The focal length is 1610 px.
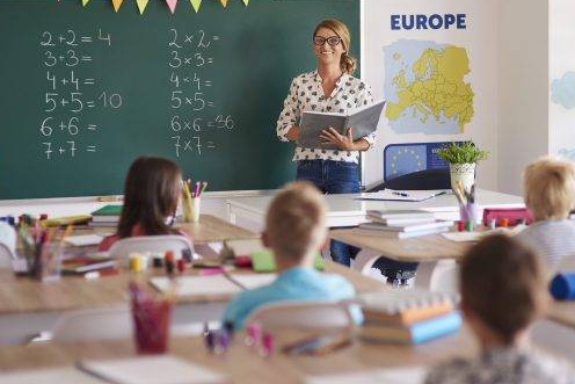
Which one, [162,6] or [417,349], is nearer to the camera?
[417,349]

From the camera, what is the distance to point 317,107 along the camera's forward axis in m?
9.63

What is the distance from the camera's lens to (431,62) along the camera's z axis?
1058 cm

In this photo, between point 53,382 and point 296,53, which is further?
point 296,53

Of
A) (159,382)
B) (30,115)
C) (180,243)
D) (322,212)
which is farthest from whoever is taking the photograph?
(30,115)

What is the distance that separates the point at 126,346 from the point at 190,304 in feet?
3.20

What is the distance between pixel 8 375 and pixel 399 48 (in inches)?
294

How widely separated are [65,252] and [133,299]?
2.51 metres

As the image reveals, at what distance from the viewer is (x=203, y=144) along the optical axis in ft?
32.9

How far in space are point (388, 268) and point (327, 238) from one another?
4.48ft

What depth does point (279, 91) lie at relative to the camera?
401 inches

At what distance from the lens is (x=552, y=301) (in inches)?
169

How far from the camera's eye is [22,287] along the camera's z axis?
4888mm

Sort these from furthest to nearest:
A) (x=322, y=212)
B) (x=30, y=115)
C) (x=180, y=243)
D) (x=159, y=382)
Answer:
(x=30, y=115) > (x=180, y=243) > (x=322, y=212) > (x=159, y=382)

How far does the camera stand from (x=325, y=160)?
31.2 ft

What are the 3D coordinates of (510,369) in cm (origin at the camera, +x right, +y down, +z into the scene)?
(38, 30, 277)

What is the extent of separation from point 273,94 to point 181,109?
0.62 m

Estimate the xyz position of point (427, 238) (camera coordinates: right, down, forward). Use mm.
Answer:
(567, 188, 6540)

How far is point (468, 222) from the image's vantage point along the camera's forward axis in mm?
6780

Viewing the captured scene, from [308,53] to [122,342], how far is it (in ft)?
22.0

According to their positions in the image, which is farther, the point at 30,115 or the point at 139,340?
the point at 30,115

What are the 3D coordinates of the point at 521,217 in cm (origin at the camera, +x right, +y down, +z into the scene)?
(101, 11, 698)

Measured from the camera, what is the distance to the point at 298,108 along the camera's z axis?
977 centimetres
